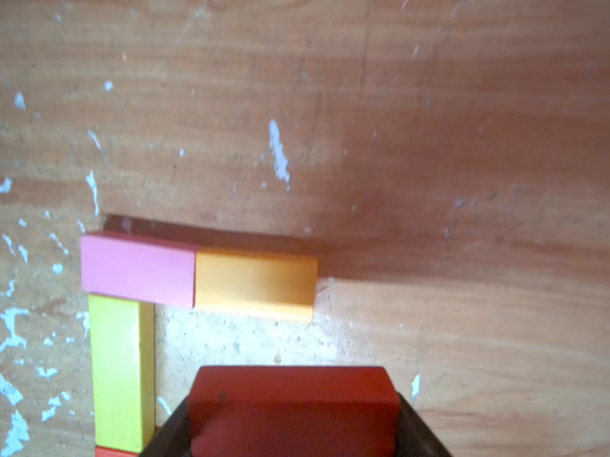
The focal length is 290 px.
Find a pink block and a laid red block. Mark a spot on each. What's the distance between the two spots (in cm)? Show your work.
Pink block: pixel (137, 268), depth ≈ 14.7 cm
Laid red block: pixel (278, 421), depth ≈ 7.9 cm
Difference across the image ≈ 8.4 cm
Depth difference = 14.7 - 7.9 = 6.8 cm
Straight-line distance = √(difference across the image² + depth difference²) = √(8.4² + 6.8²) = 10.8 cm
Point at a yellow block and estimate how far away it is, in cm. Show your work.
Pixel: (123, 354)
Opposite edges: (121, 299), (124, 450)
Apparent size = √((124 - 121)² + (450 - 299)²) = 151 px
True size ≈ 8.8 cm
Distance = focal length × true size / apparent size = 290 × 8.8 / 151 = 16.9 cm
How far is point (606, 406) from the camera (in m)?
0.157
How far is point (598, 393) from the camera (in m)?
0.156
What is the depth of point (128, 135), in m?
0.152
